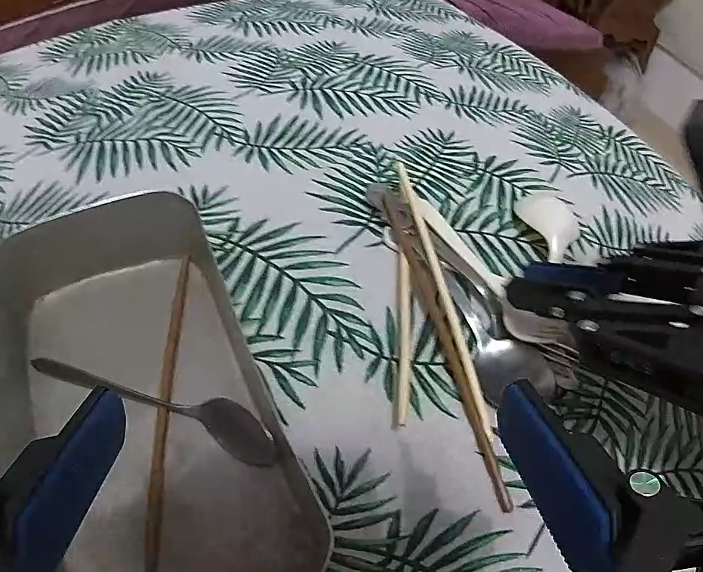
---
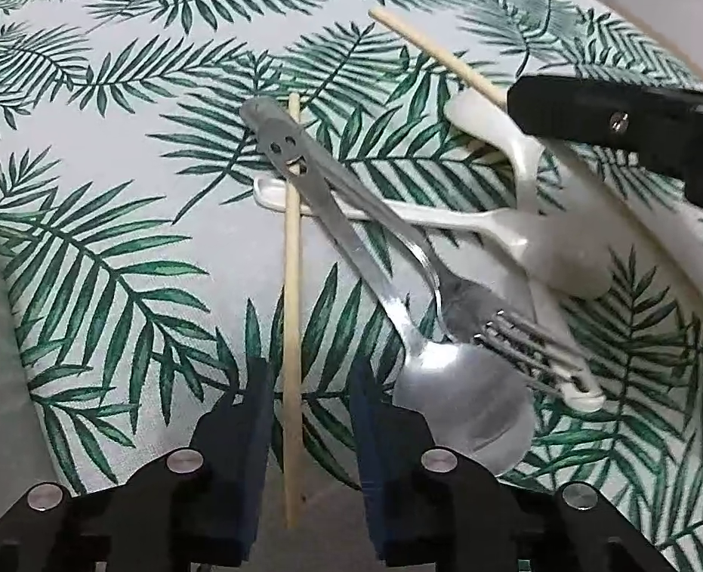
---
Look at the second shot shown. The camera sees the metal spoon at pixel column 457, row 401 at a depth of 14.3 centimeters.
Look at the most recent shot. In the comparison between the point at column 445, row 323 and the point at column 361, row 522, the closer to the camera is the point at column 361, row 522.
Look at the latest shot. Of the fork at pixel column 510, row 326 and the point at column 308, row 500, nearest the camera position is the point at column 308, row 500.
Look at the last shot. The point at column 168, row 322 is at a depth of 15.5 centimeters.
